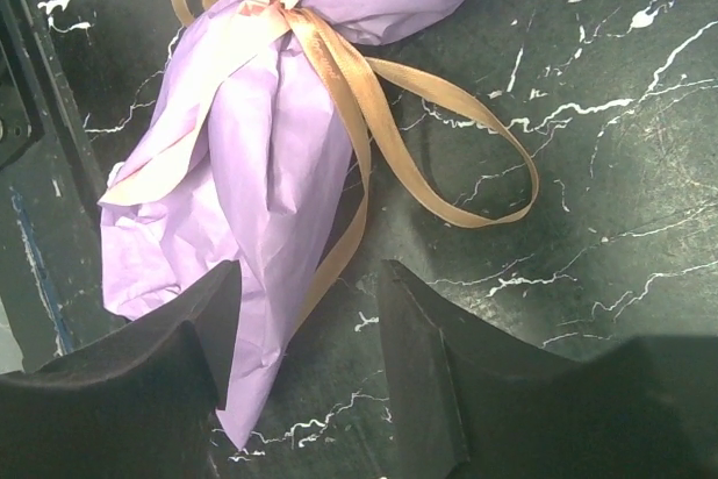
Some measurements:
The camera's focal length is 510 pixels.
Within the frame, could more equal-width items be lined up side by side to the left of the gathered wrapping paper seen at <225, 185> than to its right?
no

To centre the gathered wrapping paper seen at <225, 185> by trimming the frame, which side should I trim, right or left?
right

